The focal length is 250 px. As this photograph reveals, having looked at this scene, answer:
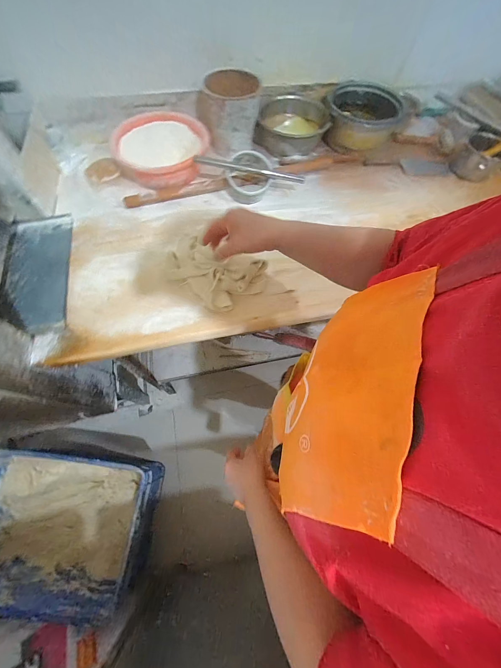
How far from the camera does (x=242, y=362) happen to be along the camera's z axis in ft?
3.615

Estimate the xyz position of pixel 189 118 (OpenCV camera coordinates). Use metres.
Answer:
(-0.166, -0.571, 0.654)

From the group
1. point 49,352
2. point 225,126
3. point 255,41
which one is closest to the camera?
point 49,352

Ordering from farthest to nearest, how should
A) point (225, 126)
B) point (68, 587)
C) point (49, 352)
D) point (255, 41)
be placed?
point (68, 587), point (255, 41), point (225, 126), point (49, 352)

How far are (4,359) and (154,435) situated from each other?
85.7 centimetres

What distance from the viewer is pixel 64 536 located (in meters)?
0.998

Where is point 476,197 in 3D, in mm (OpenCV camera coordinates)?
(675, -413, 780)

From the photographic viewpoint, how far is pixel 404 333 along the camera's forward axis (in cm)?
23.2

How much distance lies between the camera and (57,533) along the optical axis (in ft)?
3.269

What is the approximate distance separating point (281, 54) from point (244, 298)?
840mm

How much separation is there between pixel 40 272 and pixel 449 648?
2.662 feet

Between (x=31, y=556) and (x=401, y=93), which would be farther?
(x=31, y=556)

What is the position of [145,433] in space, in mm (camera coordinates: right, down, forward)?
(-500, 468, 1193)

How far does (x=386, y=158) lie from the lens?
0.767 metres

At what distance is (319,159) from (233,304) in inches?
20.93

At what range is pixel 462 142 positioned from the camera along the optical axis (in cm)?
77.6

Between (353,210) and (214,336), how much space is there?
21.57 inches

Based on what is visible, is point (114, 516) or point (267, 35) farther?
point (114, 516)

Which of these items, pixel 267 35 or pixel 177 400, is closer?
pixel 267 35

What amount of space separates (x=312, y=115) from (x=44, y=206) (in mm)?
820

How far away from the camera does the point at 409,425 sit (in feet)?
0.595

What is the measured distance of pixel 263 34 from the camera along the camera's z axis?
695 millimetres

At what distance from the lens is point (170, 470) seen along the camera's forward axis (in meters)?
1.163
